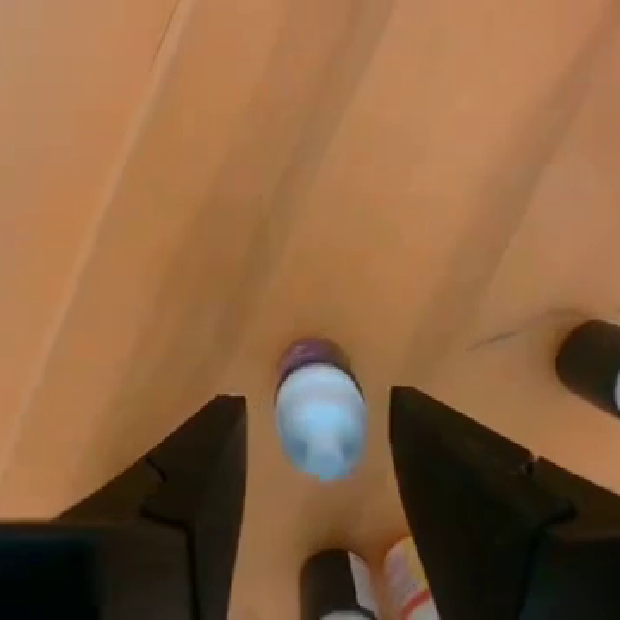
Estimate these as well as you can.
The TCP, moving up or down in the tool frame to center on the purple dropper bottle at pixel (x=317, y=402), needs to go 1.0 cm up.
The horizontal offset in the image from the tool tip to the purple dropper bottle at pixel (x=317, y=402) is 0.2 cm left.
